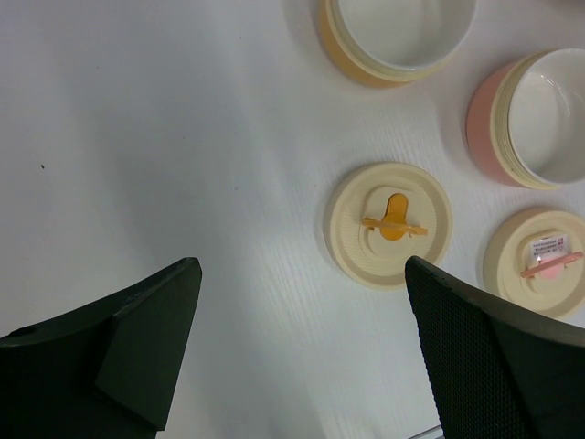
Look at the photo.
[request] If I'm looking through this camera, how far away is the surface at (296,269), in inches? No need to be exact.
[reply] 13
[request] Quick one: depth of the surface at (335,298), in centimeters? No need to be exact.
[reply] 33
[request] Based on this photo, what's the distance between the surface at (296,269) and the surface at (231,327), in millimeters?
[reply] 79
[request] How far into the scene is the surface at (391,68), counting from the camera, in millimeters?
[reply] 258
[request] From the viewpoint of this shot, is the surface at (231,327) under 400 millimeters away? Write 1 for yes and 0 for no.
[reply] 1
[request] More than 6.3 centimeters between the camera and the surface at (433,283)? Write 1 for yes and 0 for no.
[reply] 1
